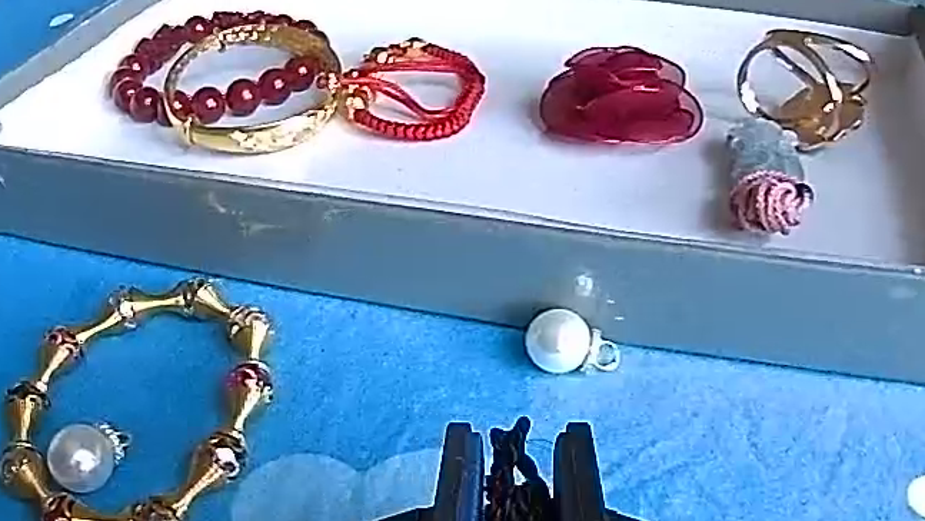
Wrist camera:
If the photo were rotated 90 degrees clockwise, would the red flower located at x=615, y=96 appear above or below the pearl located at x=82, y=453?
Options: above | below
below
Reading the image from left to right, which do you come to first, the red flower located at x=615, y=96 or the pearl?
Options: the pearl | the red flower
the pearl
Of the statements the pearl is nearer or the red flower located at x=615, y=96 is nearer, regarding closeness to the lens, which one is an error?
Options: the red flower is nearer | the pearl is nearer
the red flower is nearer
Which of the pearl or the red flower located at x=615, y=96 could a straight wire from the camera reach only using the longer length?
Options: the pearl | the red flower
the red flower
